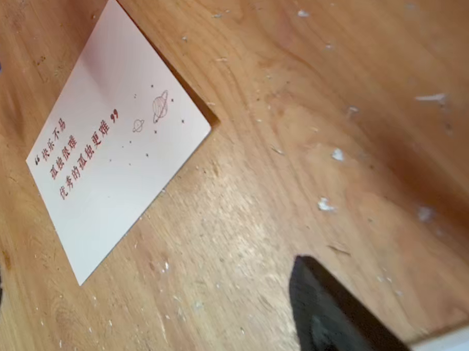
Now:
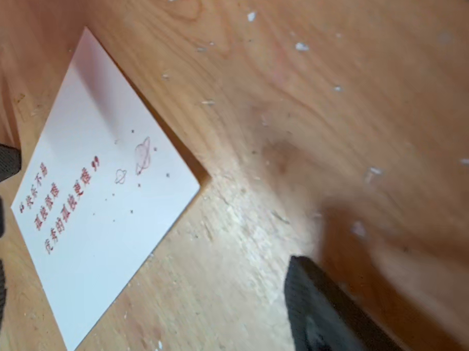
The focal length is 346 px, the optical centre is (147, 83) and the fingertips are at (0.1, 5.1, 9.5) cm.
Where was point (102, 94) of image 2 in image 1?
[123, 55]
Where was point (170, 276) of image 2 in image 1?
[179, 207]
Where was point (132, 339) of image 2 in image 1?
[140, 264]
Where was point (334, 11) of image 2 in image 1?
out of view
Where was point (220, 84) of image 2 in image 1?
[232, 44]
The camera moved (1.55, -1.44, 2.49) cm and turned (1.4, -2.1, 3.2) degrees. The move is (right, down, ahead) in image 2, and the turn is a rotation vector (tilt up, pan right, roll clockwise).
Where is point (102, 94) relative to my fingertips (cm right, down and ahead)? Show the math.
Same point in image 1: (123, 55)
Lens distortion: small
Without the rotation = (123, 55) rotated by (-1.4, 2.1, -3.2) degrees = (134, 65)
Shift in x = 134 - 102 = 32 px
Pixels from centre = 134 - 147 = -13 px
Depth = (focal length * move right - pixels from centre * move ahead) / shift = (346 * 1.55 - (-13) * 2.49) / 32 = (536.3 - (-32.37)) / 32 = 568.67 / 32 = 17.8 cm
Right of the camera = (x - centre x) * depth / focal length = (102 - 147) * 17.8 / 346 = -2.3 cm
Down from the camera = (y - centre y) * depth / focal length = (94 - 83) * 17.8 / 346 = 0.6 cm
From the fingertips = (right, down, depth) - fingertips = (-2.3, 0.6, 17.8) - (0.1, 5.1, 9.5) = (-2.4, -4.5, 8.3) cm
Between the fingers? no
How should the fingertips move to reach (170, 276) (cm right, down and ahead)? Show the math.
Same point in image 1: (179, 207)
Lens distortion: small
Without the rotation = (179, 207) rotated by (-1.4, 2.1, -3.2) degrees = (199, 215)
Shift in y = 215 - 276 = -61 px
Pixels from centre = 215 - 83 = 132 px
Depth = (focal length * move down - pixels from centre * move ahead) / shift = (346 * (-1.44) - 132 * 2.49) / (-61) = (-498.24 - 328.68) / (-61) = -826.92 / (-61) = 13.6 cm
Right of the camera ≈ 0.9 cm
Down from the camera ≈ 7.1 cm
From the fingertips = (right, down, depth) - fingertips = (0.9, 7.1, 13.6) - (0.1, 5.1, 9.5) = (0.8, 2.0, 4.1) cm
Between the fingers? no
